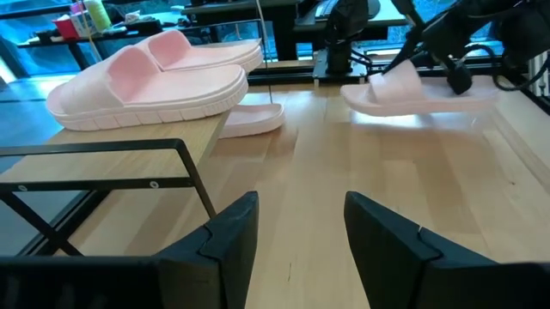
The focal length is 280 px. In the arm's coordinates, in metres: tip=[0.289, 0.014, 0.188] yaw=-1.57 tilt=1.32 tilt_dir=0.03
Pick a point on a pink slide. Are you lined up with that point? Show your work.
Pink slide: at (400, 94)
Going straight down, the gripper lands: below the image
Offset right in the image ≈ 0.177 m
Offset up in the image ≈ 0.357 m
Image right, in the arm's axes = (cos(yaw), sin(yaw)) = (cos(-1.57), sin(-1.57)) = (0.001, -1.000)
Image up, in the arm's axes = (-sin(yaw), cos(yaw)) = (1.000, 0.001)
Move = offset right · image right + offset up · image up = 0.177 · (0.001, -1.000) + 0.357 · (1.000, 0.001) = (0.357, -0.177) m
New position = tip + move = (0.289, 0.014) + (0.357, -0.177) = (0.646, -0.163) m
Distance to move = √(0.357² + (-0.177)²) = 0.398 m
Lined up (within 0.02 m)? 0.398 ≥ 0.02, so no
